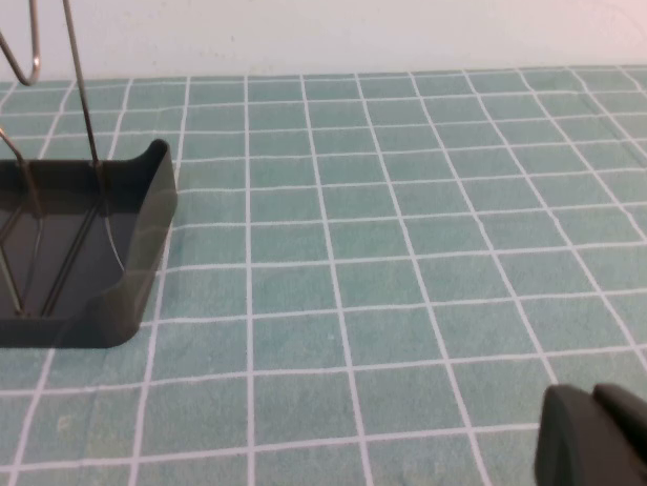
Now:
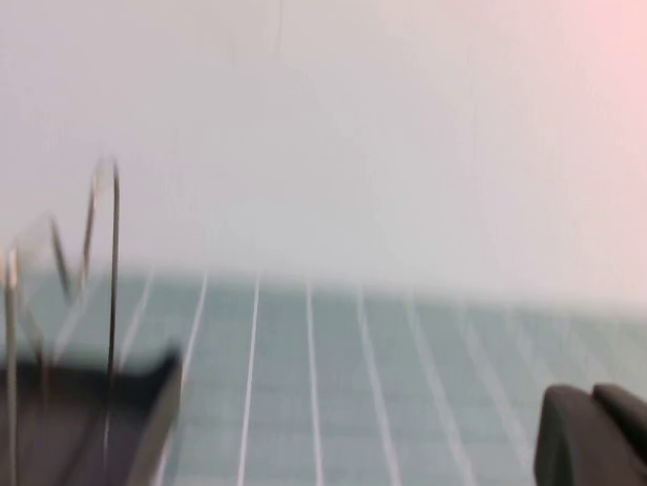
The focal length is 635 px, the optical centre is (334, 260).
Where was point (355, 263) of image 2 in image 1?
[351, 39]
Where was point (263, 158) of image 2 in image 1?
out of view
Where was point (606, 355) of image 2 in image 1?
[630, 111]
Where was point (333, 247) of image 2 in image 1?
[325, 22]
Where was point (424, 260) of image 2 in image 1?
[429, 26]
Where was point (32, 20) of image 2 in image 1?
out of view
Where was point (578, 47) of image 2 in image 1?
out of view
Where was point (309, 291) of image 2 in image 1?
[304, 77]
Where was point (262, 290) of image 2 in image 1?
[251, 83]
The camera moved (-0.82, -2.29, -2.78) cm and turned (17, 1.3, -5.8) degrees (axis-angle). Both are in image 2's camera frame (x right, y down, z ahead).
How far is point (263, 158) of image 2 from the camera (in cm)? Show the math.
Same point in image 1: out of view, so can't triangulate
Depth by eye ≈ 57.2 cm
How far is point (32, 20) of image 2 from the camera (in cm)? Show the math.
Same point in image 1: out of view, so can't triangulate
Depth by eye ≈ 51.4 cm
